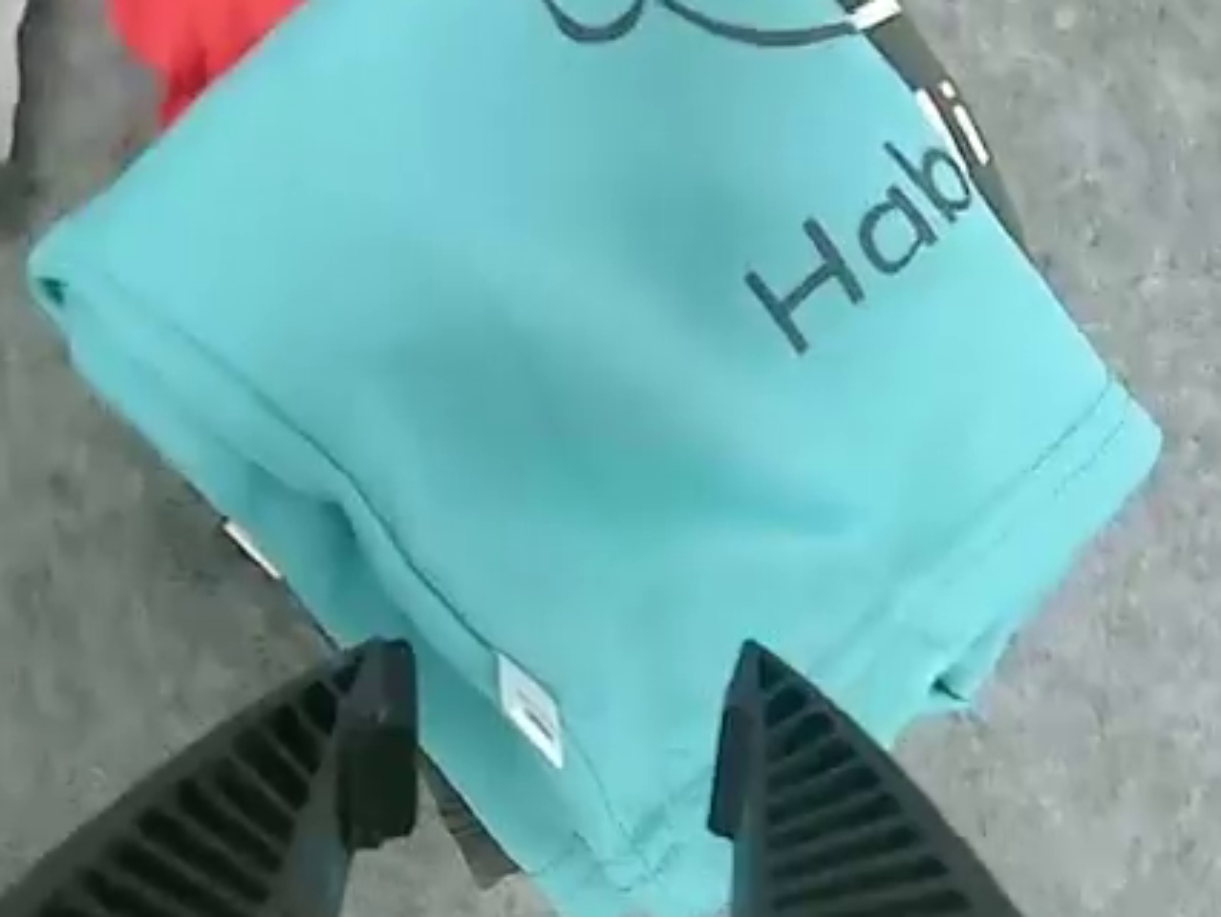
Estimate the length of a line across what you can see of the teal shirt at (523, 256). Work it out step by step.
True size ≈ 15.8 cm
Opposite edges: (304, 10), (927, 710)
Size in pixels = √((927 − 304)² + (710 − 10)²) = 937 px
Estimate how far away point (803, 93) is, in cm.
22.2
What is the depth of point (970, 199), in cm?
23.5
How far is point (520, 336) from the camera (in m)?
0.19
